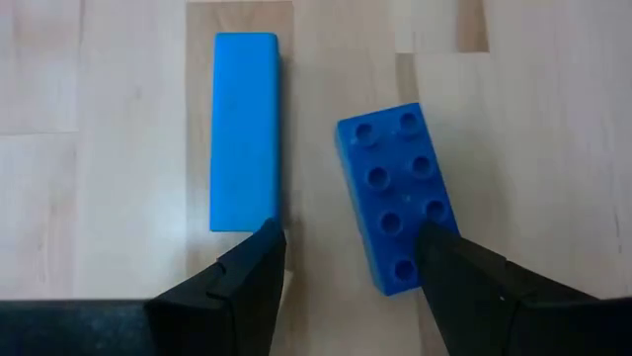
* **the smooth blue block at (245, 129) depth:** 4.6 in
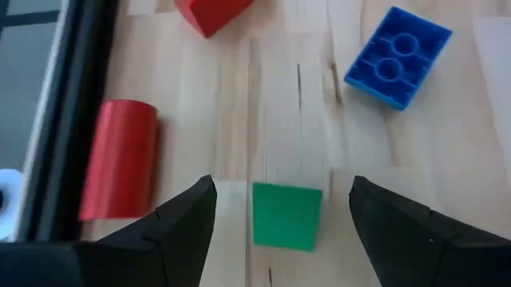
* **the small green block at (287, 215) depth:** 4.6 in
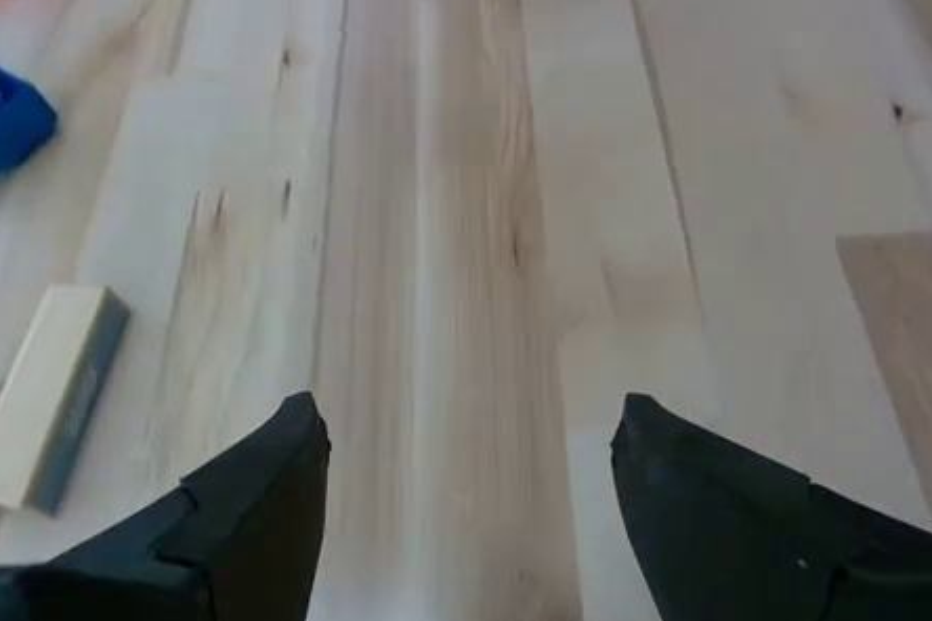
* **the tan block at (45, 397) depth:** 8.4 in
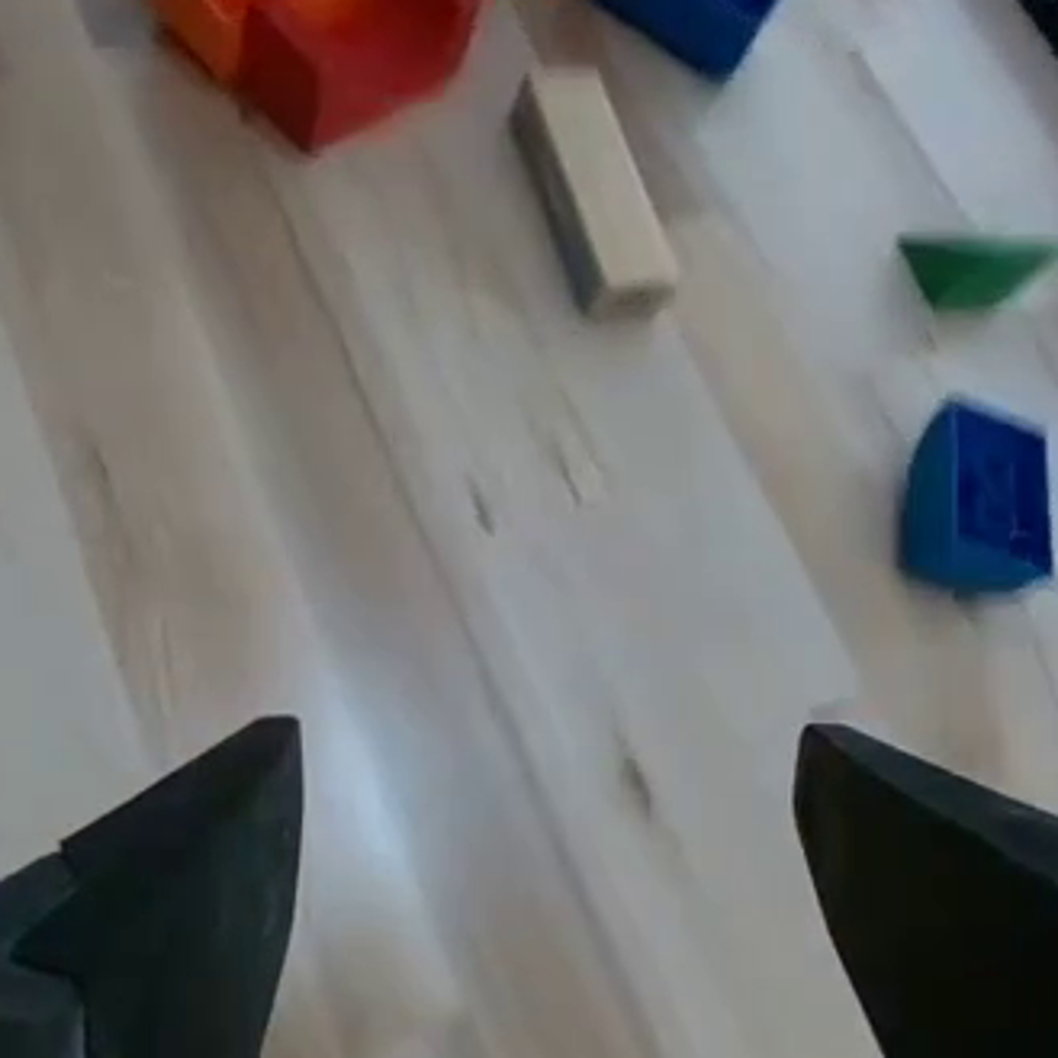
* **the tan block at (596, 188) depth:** 11.5 in
